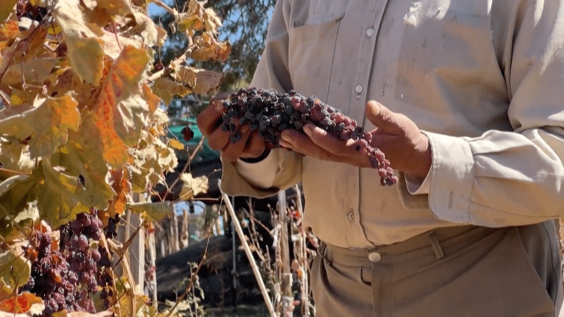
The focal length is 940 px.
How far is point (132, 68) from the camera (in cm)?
95.5
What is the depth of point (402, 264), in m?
1.320
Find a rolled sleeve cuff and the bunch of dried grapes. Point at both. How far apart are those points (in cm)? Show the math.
Rolled sleeve cuff: pixel (451, 178), depth ≈ 121.1 cm
Bunch of dried grapes: pixel (296, 116), depth ≈ 118.8 cm
Gap across the image ≈ 21.5 cm
Depth gap = 121.1 - 118.8 = 2.3 cm
Straight-line distance = sqrt(gap across the image^2 + depth gap^2) = sqrt(21.5^2 + 2.3^2) = 21.6 cm
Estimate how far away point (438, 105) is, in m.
1.294
